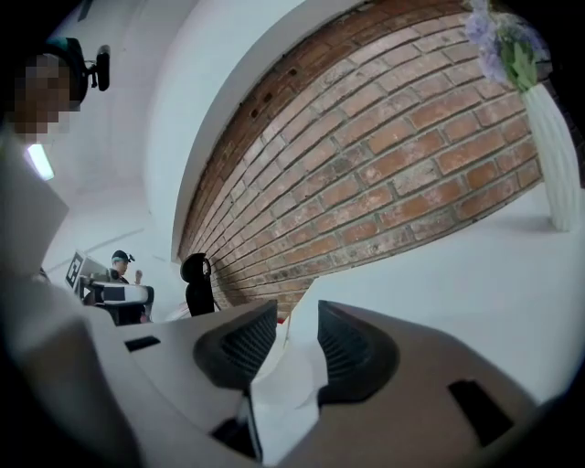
Input: Estimate how far from the lens the point at [250, 197] is.
Output: 547 mm
Input: Could you tell me how far apart the point at [223, 144] and the point at [168, 259] really are?
Output: 2193 mm
Input: How far does the camera sit from the point at [343, 143]?
Output: 311 mm
Input: Measure how far the point at [289, 267] and the point at [391, 270] are from each other.
Output: 371 mm
Input: Where along the depth axis is the point at [289, 267], counting from the camera?
Output: 553 mm
Input: what is distance of the point at [168, 259] to the camera
Output: 1724 mm
Input: Which is farther away in this picture, the point at [223, 144] or the point at [391, 270]?
Output: The point at [223, 144]
